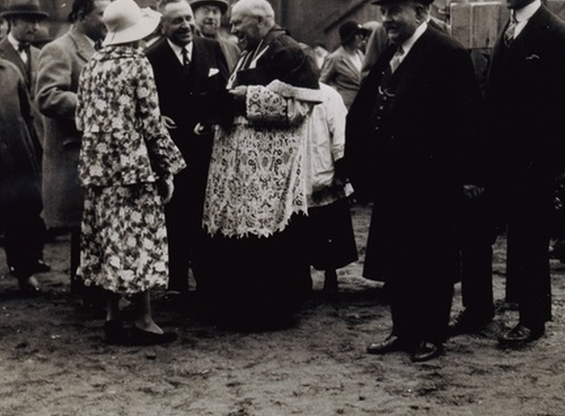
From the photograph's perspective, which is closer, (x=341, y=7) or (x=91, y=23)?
(x=91, y=23)

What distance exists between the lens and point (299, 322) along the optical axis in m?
5.45

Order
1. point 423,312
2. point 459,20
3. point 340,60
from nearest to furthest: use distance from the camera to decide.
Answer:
point 423,312, point 459,20, point 340,60

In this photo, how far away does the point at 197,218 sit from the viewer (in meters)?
5.85

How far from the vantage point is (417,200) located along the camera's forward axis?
4.59 meters

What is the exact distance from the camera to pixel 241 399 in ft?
14.0

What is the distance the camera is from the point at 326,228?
19.3 ft

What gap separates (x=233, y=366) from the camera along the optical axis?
470cm

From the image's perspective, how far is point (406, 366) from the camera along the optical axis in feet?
15.3

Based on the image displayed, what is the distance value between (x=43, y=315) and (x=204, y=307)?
36.9 inches

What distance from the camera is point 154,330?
5.08 meters

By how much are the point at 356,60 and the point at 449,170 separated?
4891 mm

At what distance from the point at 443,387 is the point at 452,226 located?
30.1 inches

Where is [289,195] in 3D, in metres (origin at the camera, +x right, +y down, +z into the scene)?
(0.04, -0.07, 5.18)

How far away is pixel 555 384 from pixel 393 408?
0.79 meters

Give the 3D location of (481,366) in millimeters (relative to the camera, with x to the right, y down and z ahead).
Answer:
(949, 755, 4638)

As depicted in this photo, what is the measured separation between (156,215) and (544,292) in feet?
6.54

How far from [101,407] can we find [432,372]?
5.03 feet

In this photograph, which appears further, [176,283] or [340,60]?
[340,60]

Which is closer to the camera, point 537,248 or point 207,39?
point 537,248

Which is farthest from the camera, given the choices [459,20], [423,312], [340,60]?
[340,60]

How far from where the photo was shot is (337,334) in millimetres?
5209

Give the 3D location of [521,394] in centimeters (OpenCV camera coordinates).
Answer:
(105, 82, 426)
